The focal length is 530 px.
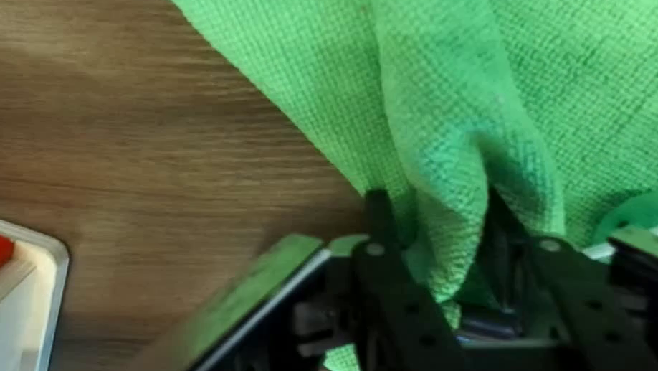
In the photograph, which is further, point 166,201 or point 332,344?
point 166,201

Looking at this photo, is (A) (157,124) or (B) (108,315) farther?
(B) (108,315)

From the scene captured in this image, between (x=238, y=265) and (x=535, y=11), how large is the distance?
14.0 centimetres

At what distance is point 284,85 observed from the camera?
163mm

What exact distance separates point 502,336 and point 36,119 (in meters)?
0.179

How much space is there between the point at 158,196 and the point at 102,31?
61 millimetres

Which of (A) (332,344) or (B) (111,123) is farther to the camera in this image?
(B) (111,123)

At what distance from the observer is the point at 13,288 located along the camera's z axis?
19.3 cm

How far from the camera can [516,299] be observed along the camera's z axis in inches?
5.36

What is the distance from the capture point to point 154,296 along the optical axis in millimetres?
219

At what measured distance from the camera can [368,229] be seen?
0.476ft

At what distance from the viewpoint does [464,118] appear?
0.470 ft

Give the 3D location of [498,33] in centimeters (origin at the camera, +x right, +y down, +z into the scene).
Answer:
(5.0, -4.5, 15.1)

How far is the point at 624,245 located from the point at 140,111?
15.7cm

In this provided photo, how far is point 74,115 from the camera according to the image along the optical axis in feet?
0.628

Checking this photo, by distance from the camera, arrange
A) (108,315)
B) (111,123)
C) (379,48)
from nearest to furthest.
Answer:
1. (379,48)
2. (111,123)
3. (108,315)

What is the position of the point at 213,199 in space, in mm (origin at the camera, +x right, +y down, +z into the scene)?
(-43, 5, 198)

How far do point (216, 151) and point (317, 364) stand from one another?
0.308ft

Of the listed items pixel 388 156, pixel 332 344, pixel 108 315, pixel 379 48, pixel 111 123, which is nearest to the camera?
pixel 332 344

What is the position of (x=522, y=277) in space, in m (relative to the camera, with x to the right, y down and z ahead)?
(0.048, 0.023, 0.130)

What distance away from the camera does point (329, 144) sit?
0.171 metres

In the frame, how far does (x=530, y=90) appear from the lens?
0.527ft
